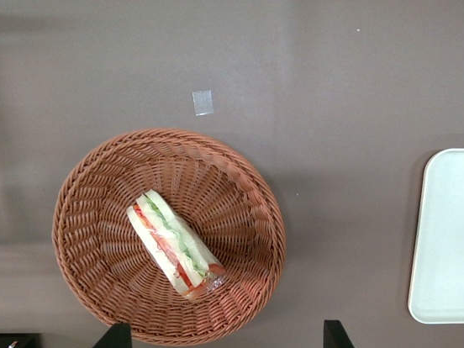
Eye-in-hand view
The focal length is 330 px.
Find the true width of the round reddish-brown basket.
11.6 inches
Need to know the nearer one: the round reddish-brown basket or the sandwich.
the sandwich
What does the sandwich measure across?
2.1 inches
